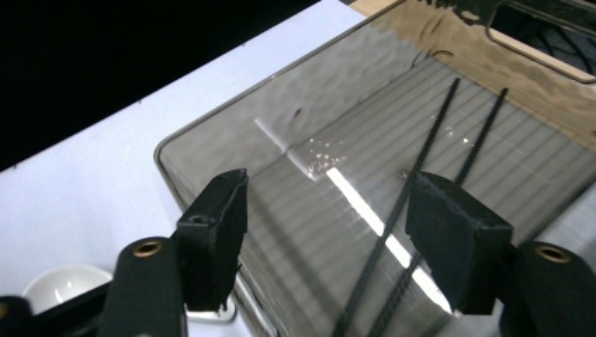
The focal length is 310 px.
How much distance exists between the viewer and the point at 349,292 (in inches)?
7.33

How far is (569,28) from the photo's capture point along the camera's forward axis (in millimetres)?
194

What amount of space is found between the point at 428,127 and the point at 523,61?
0.285 feet

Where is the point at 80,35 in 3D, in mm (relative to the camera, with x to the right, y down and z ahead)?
(-231, -141, 322)

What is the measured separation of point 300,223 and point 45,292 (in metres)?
0.172

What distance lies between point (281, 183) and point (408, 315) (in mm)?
121

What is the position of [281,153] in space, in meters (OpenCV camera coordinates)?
(-0.013, -0.012, 0.245)

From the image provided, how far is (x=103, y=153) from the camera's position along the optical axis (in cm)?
28.0

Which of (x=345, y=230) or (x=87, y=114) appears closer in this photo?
(x=345, y=230)

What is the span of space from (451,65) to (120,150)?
1.016 feet

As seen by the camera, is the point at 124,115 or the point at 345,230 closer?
the point at 345,230

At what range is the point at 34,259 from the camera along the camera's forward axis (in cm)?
23.4

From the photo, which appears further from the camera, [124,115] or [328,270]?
[124,115]

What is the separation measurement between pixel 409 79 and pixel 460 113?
0.053 m

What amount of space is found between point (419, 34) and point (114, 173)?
0.287 metres

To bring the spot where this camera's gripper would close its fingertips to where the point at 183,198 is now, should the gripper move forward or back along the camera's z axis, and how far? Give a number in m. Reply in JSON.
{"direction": "forward", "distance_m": 0.044}

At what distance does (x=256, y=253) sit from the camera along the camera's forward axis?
20.9 cm

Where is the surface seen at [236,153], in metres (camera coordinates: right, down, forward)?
(-0.043, -0.010, 0.216)

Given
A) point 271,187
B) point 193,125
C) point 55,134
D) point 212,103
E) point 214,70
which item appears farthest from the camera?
point 55,134

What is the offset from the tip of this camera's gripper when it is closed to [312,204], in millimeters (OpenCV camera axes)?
(2, 19, 108)

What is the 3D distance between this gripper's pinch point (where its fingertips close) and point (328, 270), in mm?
102

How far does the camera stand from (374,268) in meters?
0.191

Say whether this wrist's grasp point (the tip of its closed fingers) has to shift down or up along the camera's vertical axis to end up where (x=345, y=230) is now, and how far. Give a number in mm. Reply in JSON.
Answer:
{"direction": "down", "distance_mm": 36}

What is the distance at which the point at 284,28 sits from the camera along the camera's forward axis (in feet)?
1.107

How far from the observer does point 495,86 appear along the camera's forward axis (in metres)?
0.249

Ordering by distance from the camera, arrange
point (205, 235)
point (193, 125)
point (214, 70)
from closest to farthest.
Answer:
point (205, 235) < point (193, 125) < point (214, 70)

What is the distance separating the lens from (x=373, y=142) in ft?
0.787
